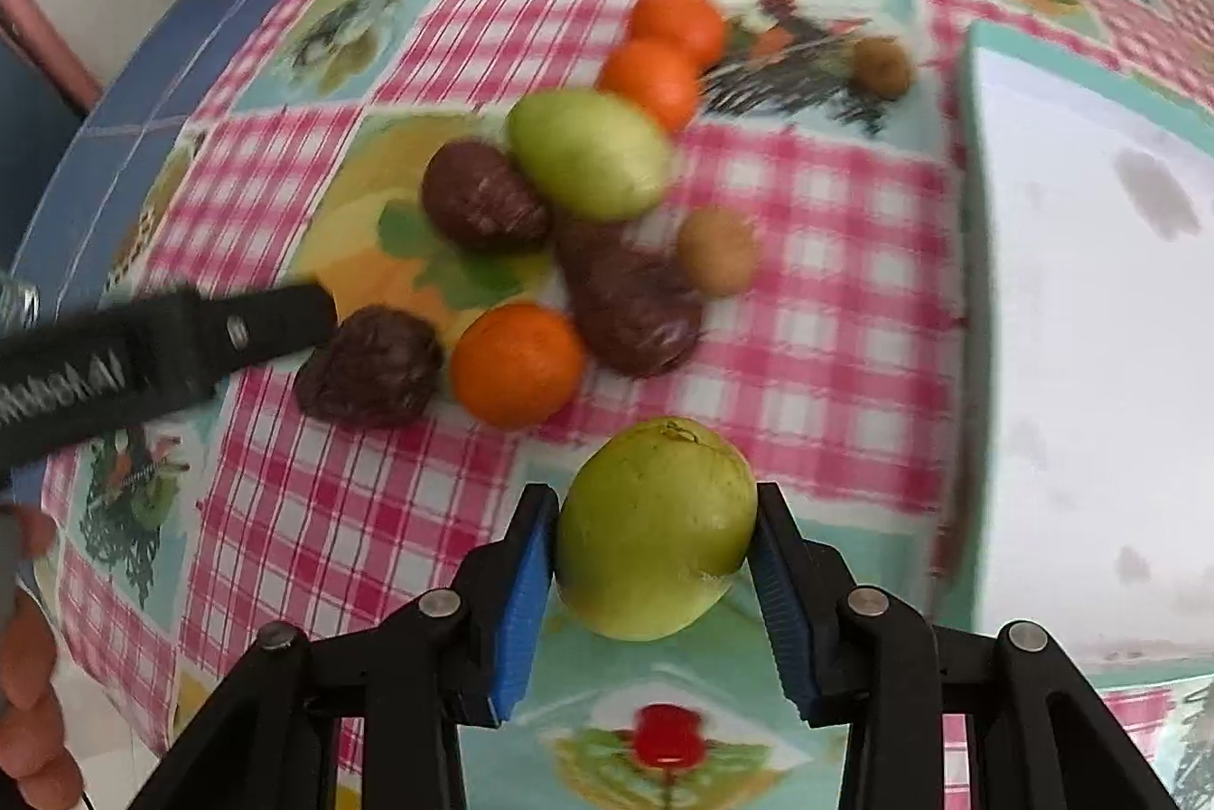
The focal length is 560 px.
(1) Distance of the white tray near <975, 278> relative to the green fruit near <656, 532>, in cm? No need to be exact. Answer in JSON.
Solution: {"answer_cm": 13}
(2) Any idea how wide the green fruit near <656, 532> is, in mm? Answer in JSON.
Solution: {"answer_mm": 37}
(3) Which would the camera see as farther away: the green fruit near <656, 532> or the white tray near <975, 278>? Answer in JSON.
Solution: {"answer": "white tray"}
